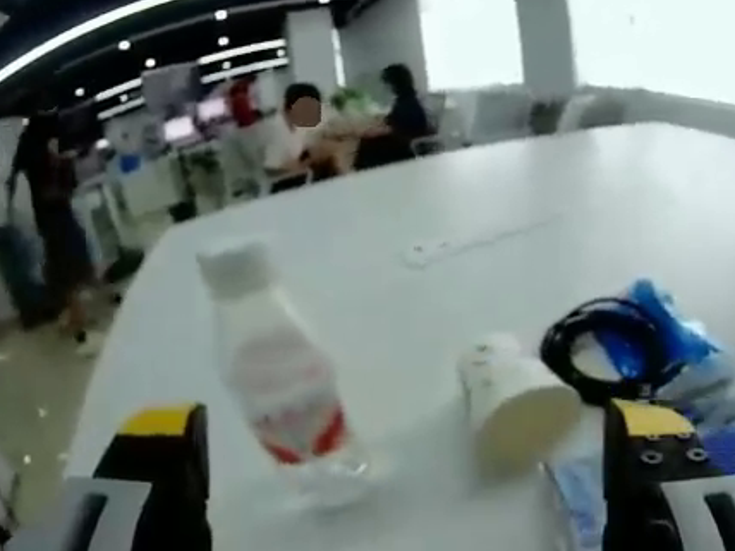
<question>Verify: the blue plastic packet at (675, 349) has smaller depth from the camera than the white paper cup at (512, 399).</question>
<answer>No.</answer>
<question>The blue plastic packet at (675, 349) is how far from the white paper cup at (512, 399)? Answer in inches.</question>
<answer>Approximately 6.9 inches.</answer>
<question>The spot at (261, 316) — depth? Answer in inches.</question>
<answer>Approximately 5.8 inches.</answer>
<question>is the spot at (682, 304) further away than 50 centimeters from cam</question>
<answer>No.</answer>
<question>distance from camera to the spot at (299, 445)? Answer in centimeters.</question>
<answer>Approximately 15.9 centimeters.</answer>
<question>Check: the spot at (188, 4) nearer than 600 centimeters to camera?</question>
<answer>Yes.</answer>
